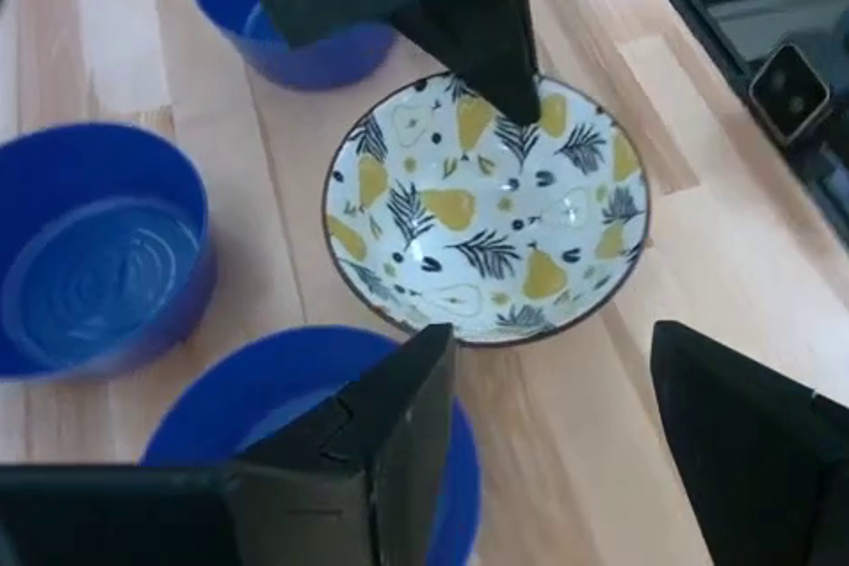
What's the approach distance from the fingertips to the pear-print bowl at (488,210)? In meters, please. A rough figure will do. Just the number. 0.16
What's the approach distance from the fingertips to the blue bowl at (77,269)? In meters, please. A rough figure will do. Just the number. 0.16
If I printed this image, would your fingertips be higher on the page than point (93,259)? no
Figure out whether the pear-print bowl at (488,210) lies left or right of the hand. left
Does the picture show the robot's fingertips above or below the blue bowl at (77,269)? below
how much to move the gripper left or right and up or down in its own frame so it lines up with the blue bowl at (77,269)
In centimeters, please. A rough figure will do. left: 22 / down: 5
